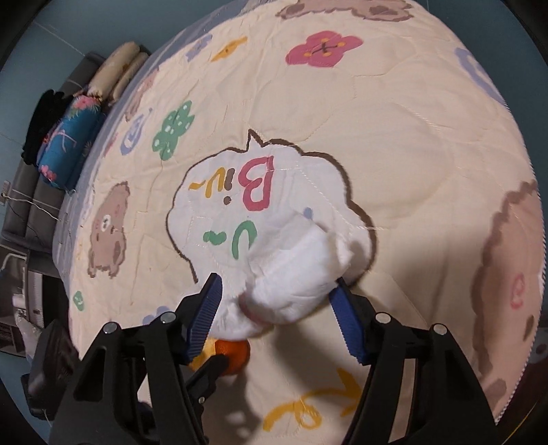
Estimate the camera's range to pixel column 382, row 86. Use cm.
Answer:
12.4cm
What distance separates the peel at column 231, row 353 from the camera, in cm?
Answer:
12.5cm
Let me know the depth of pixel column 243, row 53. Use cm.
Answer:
22.2cm
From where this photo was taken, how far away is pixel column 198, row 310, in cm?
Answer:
8.0cm
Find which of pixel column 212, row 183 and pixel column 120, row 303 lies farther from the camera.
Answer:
pixel column 120, row 303
